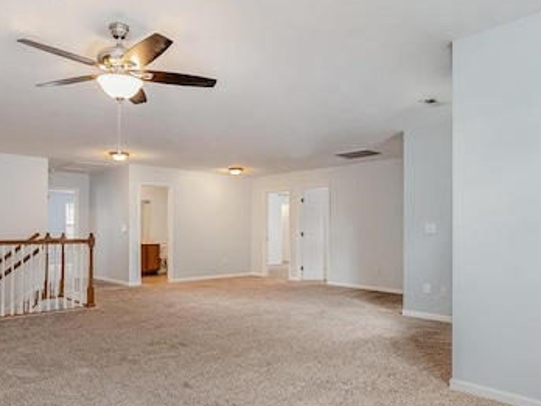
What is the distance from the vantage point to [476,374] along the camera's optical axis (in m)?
2.90

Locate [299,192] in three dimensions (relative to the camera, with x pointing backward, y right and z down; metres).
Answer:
(-9.48, 0.58, -0.19)

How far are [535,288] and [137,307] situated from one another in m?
4.71

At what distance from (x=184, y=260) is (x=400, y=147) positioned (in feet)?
15.4

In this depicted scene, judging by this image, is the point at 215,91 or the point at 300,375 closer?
the point at 300,375

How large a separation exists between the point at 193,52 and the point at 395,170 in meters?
5.40

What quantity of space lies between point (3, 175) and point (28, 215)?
2.57 ft

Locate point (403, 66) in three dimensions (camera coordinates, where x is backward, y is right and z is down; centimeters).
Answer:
(-375, 105, -109)

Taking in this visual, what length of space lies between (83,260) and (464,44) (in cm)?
857

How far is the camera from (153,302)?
20.1 feet

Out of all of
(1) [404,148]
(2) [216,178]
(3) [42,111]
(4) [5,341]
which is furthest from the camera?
(2) [216,178]

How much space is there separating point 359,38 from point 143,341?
3.17 m

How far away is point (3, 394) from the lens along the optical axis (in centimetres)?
251

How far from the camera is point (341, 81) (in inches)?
159

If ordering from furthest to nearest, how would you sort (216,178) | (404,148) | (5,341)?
(216,178) > (404,148) > (5,341)

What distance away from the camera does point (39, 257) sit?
716cm

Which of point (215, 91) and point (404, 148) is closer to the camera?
point (215, 91)

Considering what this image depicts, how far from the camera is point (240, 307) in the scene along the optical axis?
5.87m

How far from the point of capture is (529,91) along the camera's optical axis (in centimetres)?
287

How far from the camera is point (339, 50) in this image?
3382mm

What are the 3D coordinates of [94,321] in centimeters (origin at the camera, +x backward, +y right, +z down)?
(-480, -212, 141)

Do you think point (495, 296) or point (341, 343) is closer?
point (495, 296)

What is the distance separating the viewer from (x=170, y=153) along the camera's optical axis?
23.1 feet
